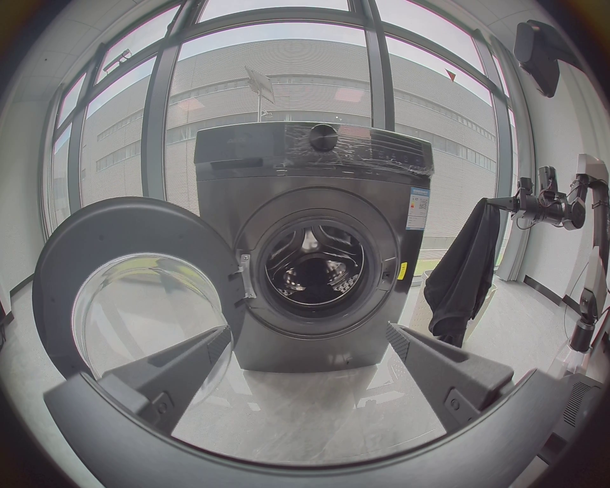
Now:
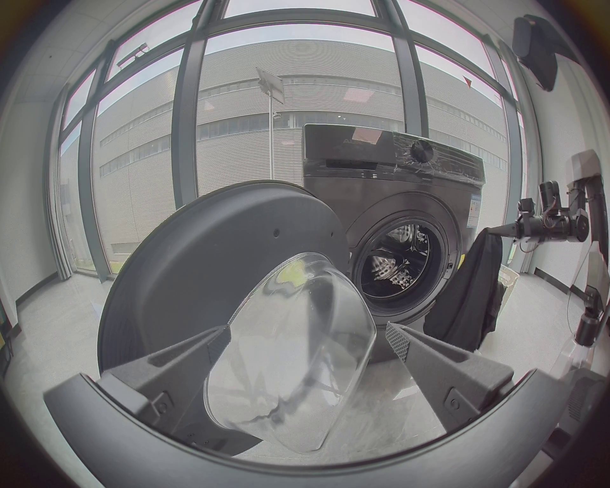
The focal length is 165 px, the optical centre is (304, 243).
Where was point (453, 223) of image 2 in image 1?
[383, 224]
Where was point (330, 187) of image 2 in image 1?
[219, 189]
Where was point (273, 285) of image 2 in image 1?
[108, 273]
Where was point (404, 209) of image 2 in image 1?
[307, 208]
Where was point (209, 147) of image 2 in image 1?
[176, 149]
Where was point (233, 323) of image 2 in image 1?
[82, 293]
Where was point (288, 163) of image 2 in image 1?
hidden
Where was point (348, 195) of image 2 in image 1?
[237, 195]
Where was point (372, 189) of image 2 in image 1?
[262, 187]
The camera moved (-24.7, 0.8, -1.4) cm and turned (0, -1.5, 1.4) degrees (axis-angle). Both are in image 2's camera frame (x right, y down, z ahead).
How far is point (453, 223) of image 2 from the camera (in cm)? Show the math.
Same point in image 1: (383, 224)
Lens distortion: too large to triangulate
Depth by eye ≈ 39.6 cm
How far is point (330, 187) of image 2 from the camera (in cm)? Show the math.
Same point in image 1: (219, 189)
Lens distortion: too large to triangulate
Depth by eye ≈ 36.1 cm
